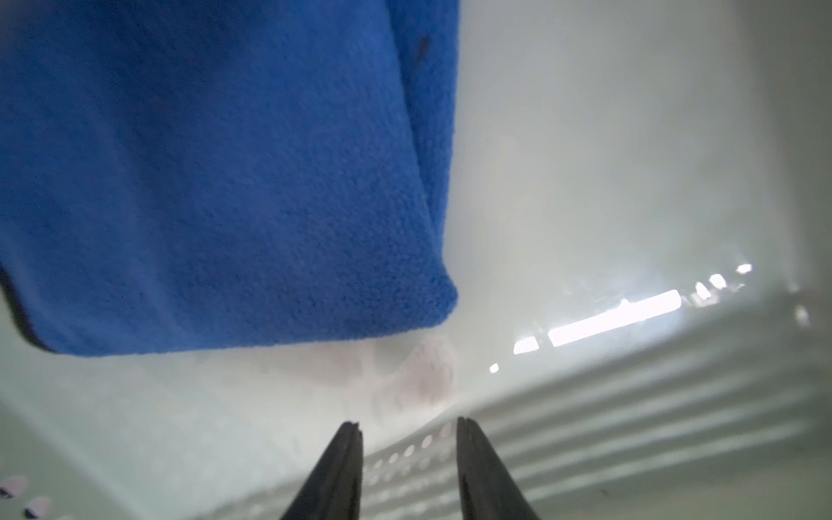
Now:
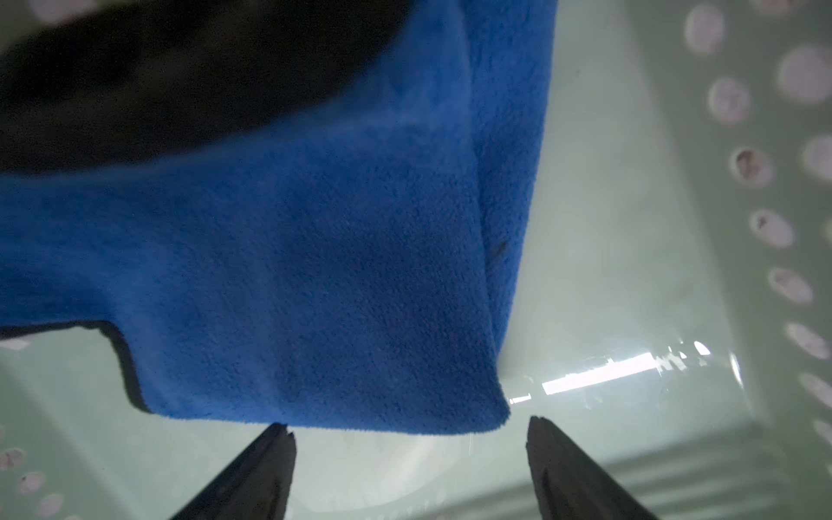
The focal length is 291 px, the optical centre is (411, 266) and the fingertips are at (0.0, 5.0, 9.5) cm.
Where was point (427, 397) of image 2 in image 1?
[342, 279]
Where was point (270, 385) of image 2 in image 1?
[158, 293]
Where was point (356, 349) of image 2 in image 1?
[250, 229]
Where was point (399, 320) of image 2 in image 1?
[291, 174]
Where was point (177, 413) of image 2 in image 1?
[80, 348]
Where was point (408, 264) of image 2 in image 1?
[294, 88]
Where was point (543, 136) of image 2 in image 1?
out of view
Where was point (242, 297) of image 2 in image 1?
[99, 175]
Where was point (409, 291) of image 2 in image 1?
[299, 128]
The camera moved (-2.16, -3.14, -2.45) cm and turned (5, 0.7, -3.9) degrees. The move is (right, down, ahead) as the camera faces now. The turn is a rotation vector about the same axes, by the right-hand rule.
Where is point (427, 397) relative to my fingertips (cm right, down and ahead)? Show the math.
Same point in image 1: (342, 279)
Lens distortion: small, but non-square pixels can throw off triangulation
Estimated depth: about 9.2 cm
Right of the camera: about 0.5 cm
Down from the camera: about 3.8 cm
From the fingertips = (right, down, depth) - fingertips = (0.5, 3.8, 9.2) - (0.0, 5.0, 9.5) = (0.5, -1.2, -0.3) cm
Between the fingers? maybe
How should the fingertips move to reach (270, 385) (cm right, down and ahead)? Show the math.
Same point in image 1: (158, 293)
Lens distortion: small
Corrected for the turn = (158, 293) rotated by (-5, -0.7, 3.9) degrees = (147, 301)
Parallax in x = 147 - 270 = -123 px
Pixels from centre = 147 - 411 = -264 px
Depth = (focal length * move right - pixels from centre * move ahead) / parallax = (291 * (-2.16) - (-264) * (-2.45)) / (-123) = (-628.56 - 646.8) / (-123) = -1275.36 / (-123) = 10.4 cm
Right of the camera: about -5.0 cm
Down from the camera: about 4.0 cm
From the fingertips = (right, down, depth) - fingertips = (-5.0, 4.0, 10.4) - (0.0, 5.0, 9.5) = (-5.0, -1.0, 0.9) cm
Between the fingers? no
